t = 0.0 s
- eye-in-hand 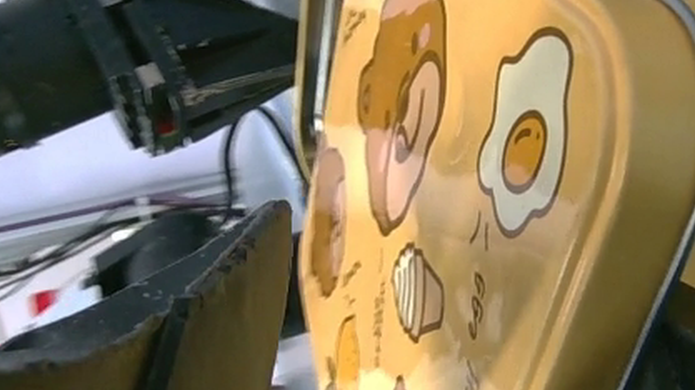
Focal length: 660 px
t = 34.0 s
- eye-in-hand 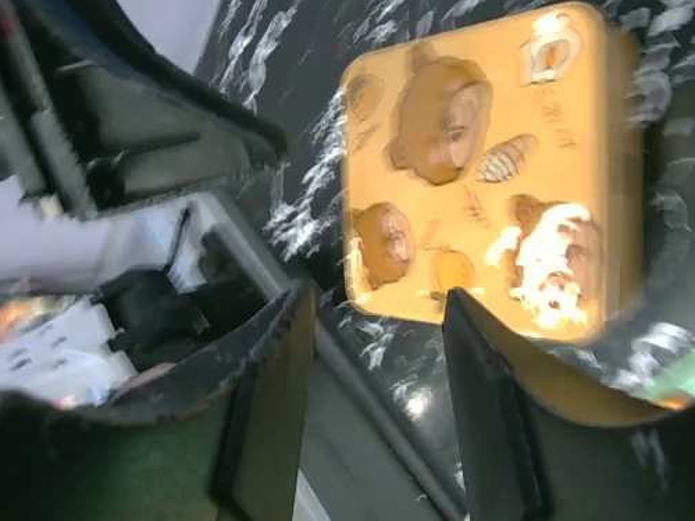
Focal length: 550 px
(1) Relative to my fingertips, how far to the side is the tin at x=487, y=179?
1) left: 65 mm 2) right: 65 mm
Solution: 2) right: 65 mm
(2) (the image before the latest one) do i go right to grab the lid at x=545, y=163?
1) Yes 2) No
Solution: 1) Yes
